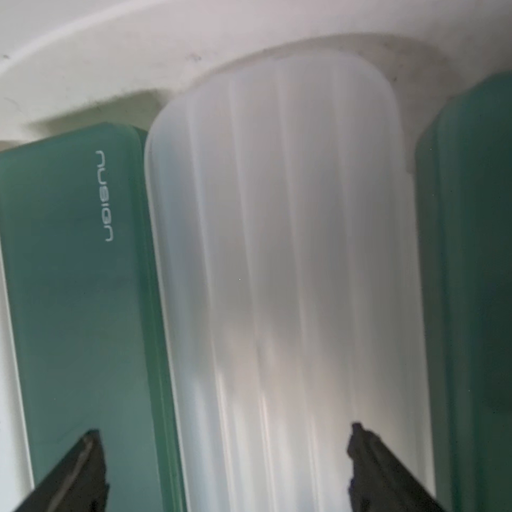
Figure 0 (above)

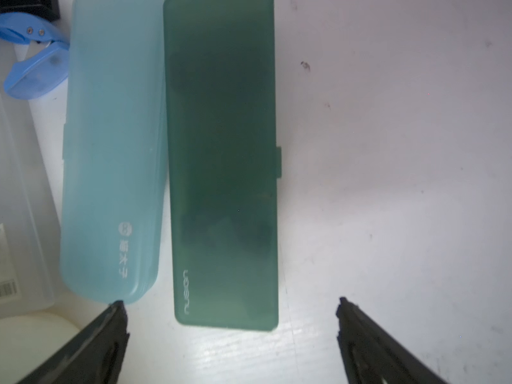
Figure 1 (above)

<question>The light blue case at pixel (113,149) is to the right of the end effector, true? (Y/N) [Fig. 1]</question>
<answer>N</answer>
